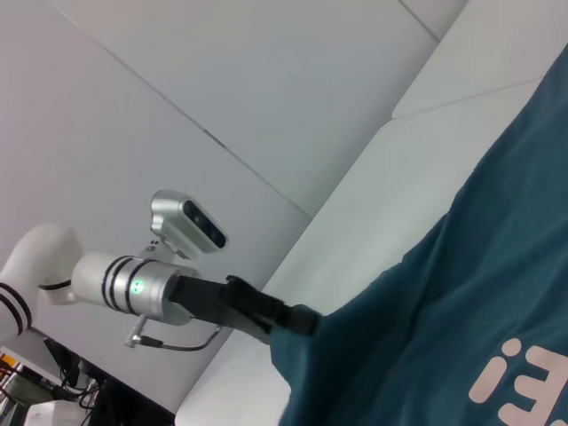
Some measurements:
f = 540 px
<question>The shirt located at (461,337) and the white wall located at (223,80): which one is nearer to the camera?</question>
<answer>The shirt is the nearer one.</answer>
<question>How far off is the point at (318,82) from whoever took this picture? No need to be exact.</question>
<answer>Looks like 95 cm.</answer>
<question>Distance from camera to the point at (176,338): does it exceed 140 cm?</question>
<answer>Nope</answer>
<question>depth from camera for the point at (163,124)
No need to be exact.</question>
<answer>Around 88 cm.</answer>
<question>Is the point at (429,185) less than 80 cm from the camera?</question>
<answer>Yep</answer>
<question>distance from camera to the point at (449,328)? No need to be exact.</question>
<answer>Estimated at 42 cm.</answer>
